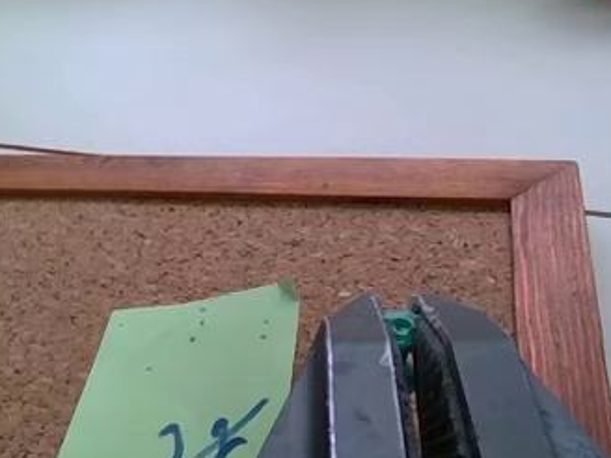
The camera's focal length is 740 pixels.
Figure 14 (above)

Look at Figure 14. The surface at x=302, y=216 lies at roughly 20.4 centimeters from the camera.
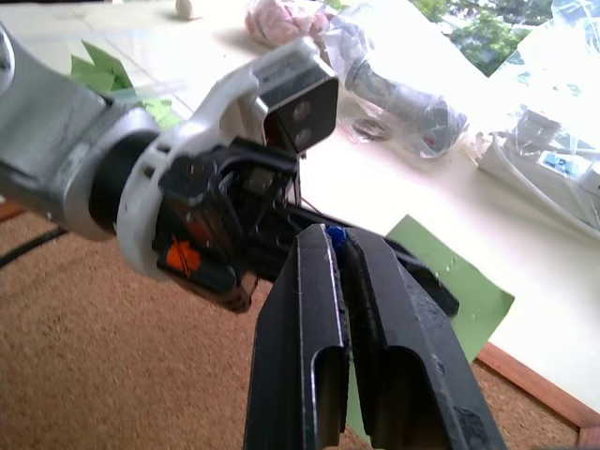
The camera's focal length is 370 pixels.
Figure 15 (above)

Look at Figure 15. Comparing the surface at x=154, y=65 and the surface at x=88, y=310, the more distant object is the surface at x=154, y=65.
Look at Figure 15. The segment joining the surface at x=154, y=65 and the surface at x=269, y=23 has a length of 15.6 centimeters.
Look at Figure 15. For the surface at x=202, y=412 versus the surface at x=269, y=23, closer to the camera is the surface at x=202, y=412.
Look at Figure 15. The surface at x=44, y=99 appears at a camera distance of 13.9 centimeters.
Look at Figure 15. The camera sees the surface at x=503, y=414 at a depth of 21.4 centimeters.
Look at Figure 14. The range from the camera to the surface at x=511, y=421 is 6.7 centimeters.
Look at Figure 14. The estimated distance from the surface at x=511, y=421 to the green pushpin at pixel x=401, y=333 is 2.3 centimeters.
